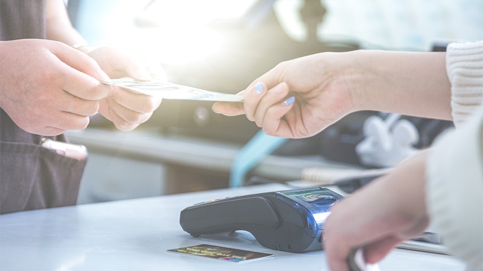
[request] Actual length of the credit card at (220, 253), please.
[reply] Around 9.3 cm
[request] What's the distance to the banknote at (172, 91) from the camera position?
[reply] Around 85.4 cm
